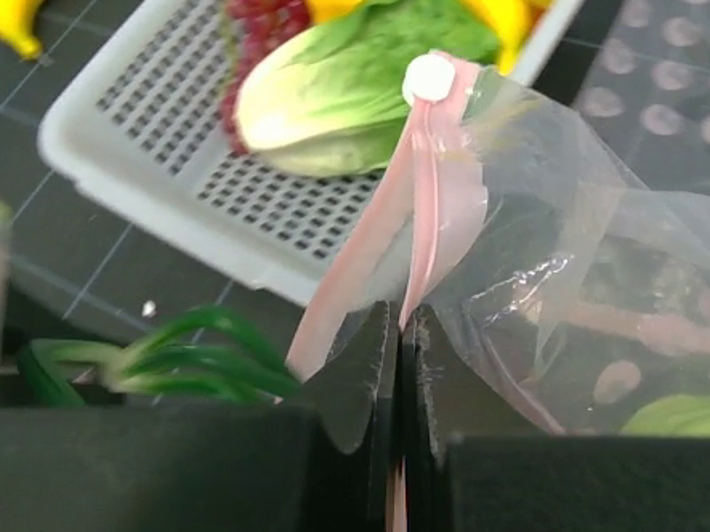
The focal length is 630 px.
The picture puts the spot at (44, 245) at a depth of 50.4 cm.
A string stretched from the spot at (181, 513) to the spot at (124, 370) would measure 20.4 cm.
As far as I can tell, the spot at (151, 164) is 45.8 cm from the camera.
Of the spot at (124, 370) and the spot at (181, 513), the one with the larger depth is the spot at (124, 370).
